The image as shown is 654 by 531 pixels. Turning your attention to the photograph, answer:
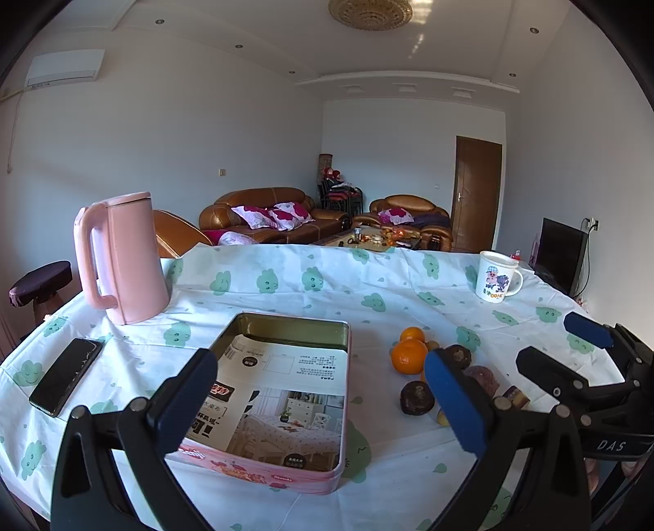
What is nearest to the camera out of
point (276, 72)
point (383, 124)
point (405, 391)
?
point (405, 391)

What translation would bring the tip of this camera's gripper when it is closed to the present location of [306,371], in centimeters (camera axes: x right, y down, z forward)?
(-1.6, 7.5, 15.6)

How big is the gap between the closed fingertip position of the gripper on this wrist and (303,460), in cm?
13.0

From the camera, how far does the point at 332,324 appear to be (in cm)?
31.2

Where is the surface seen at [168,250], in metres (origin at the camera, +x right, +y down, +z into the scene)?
(-0.765, -0.144, 1.093)

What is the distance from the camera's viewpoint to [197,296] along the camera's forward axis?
17.03 inches

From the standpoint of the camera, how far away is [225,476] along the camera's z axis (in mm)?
149

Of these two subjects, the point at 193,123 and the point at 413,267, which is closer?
the point at 413,267

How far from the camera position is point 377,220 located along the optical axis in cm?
354.1

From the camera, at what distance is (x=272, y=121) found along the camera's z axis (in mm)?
3215

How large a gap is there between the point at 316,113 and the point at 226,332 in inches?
199.68

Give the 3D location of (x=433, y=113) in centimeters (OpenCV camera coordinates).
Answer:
(204.1, -299.9, 344.7)

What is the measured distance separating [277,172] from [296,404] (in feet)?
12.848

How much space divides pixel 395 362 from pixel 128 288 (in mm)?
425

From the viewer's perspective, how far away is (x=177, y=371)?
26.0 centimetres

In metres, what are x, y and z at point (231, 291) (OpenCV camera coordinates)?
(-0.177, 0.024, 0.482)

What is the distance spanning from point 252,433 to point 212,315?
0.227 metres

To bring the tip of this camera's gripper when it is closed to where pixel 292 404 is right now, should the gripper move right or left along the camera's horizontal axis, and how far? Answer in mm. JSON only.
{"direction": "left", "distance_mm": 29}

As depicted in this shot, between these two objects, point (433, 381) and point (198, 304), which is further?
point (198, 304)

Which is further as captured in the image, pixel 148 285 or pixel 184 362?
pixel 148 285

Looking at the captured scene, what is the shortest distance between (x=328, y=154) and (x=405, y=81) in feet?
7.176

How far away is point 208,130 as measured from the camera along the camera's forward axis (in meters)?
2.340

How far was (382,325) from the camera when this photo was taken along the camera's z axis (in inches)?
15.29

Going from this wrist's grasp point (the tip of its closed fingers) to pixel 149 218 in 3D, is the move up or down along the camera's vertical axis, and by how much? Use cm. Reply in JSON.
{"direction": "up", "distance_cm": 14.1}

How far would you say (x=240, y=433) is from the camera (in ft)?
0.638

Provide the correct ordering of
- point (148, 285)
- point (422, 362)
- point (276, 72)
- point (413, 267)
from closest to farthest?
1. point (422, 362)
2. point (148, 285)
3. point (413, 267)
4. point (276, 72)

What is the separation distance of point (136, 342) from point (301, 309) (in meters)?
0.284
